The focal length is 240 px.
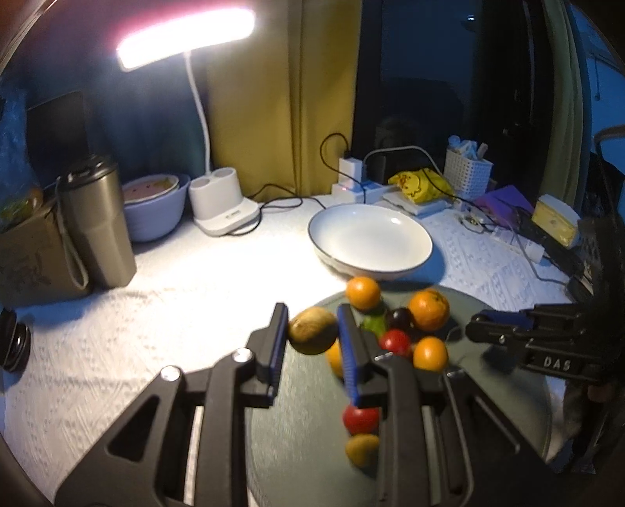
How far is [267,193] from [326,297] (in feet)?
0.929

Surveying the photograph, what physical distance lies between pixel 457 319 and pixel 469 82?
0.821 m

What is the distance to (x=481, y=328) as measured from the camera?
155mm

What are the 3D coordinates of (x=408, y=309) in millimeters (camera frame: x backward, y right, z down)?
(-214, 93, 54)

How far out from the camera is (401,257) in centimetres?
31.8

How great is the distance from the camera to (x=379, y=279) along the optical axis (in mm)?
266

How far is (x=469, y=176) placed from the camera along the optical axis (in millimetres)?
445

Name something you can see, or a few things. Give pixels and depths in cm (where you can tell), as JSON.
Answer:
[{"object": "pale bowl", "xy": [154, 210], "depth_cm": 28.3}, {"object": "round dark-green tray", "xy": [489, 390]}, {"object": "steel tumbler", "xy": [98, 226]}, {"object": "yellow bag", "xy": [420, 185], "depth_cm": 41.9}, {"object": "brown kiwi-like fruit", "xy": [313, 330], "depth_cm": 10.2}, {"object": "white basket", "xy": [467, 171], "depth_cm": 44.3}]

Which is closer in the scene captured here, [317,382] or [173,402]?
[173,402]

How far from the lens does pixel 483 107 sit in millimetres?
620

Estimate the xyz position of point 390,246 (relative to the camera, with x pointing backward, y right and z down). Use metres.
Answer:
(-0.339, 0.115, -0.010)

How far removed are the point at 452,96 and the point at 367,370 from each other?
2.698 feet

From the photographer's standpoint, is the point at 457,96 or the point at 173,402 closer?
the point at 173,402

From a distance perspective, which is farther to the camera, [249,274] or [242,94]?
[242,94]

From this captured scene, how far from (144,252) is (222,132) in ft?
0.771

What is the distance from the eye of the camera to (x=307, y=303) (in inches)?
9.96

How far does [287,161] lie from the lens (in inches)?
16.79

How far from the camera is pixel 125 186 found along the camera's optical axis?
0.313 m
